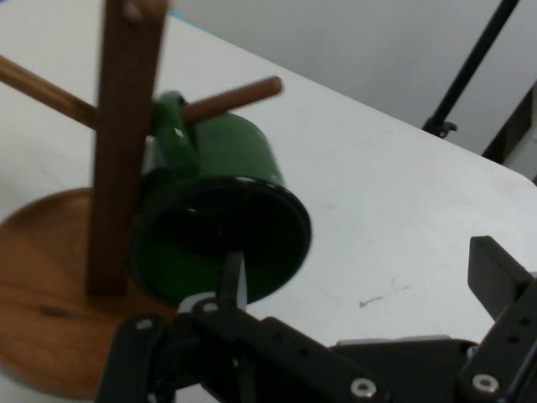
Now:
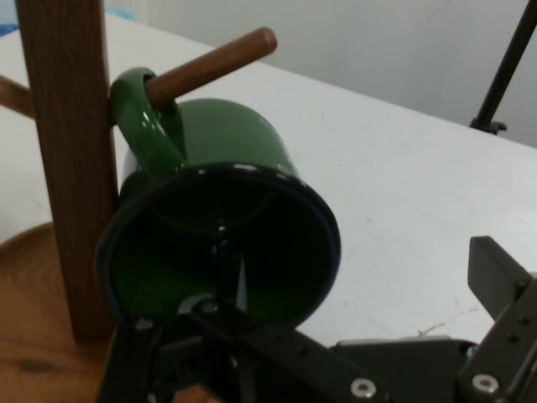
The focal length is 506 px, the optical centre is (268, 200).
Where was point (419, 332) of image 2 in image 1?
[361, 306]
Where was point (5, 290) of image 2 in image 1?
[25, 246]
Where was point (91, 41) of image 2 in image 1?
[149, 82]
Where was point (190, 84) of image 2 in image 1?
[214, 113]
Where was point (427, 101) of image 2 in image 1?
[391, 90]
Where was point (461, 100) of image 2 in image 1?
[421, 93]
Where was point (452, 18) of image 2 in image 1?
[422, 16]
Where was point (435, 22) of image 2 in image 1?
[407, 18]
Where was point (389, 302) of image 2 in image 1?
[340, 279]
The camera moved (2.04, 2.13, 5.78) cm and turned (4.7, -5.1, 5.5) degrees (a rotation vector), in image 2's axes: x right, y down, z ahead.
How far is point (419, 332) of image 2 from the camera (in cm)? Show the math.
Same point in image 1: (361, 306)
Lens distortion: small
Corrected for the turn = (361, 306) rotated by (-4.7, 5.1, -5.5) degrees = (423, 341)
Shift in y = 341 - 332 = 9 px, too small to triangulate
Depth by eye ≈ 30.8 cm
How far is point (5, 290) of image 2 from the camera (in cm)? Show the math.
Same point in image 1: (25, 246)
Lens distortion: small
Corrected for the turn = (25, 246) rotated by (-4.7, 5.1, -5.5) degrees = (83, 306)
Shift in x = 83 - 5 = 78 px
Pixels from centre = 83 - 268 = -185 px
Depth = (focal length · move right - pixels from centre · move ahead) / shift = (506 · 2.04 - (-185) · 5.78) / 78 = (1032.24 - (-1069.3)) / 78 = 2101.54 / 78 = 26.9 cm
